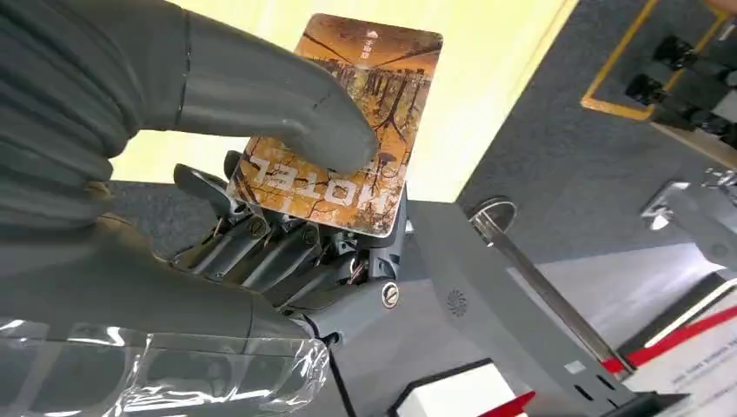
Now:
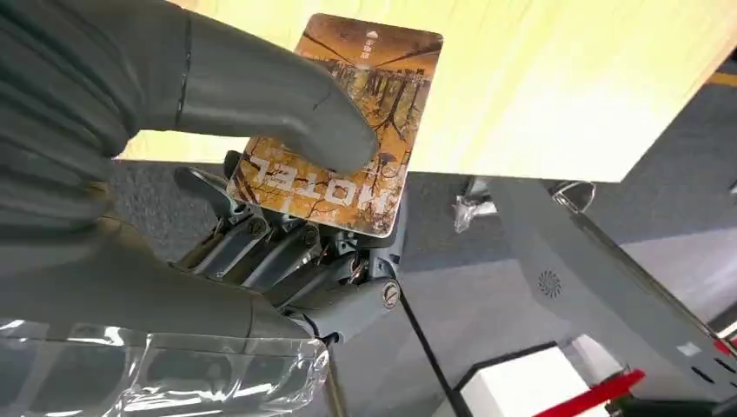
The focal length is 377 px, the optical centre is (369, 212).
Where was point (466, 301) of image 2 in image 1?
[396, 320]
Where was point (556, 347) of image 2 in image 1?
[491, 364]
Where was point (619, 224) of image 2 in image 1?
[542, 244]
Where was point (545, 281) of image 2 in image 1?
[453, 301]
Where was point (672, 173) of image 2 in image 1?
[587, 197]
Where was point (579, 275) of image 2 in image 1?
[481, 295]
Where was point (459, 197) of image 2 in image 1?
hidden
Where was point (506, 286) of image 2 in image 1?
[436, 304]
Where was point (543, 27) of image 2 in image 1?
[288, 33]
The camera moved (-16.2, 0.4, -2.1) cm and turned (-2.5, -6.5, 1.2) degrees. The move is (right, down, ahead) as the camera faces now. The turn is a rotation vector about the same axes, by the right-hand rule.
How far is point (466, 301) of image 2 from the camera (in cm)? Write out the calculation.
Match in image 1: (396, 320)
Lens distortion: small
Without the rotation = (396, 320) rotated by (2.5, 6.5, -1.2) degrees = (441, 303)
Shift in x = 441 - 466 = -25 px
Pixels from centre = 441 - 369 = 72 px
Depth = (focal length * move right - pixels from centre * move ahead) / shift = (377 * (-16.2) - 72 * (-2.1)) / (-25) = (-6107.4 - (-151.2)) / (-25) = -5956.2 / (-25) = 238.2 cm
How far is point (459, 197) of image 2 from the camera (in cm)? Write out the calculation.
Match in image 1: hidden, so can't triangulate
Depth by eye: about 155.2 cm
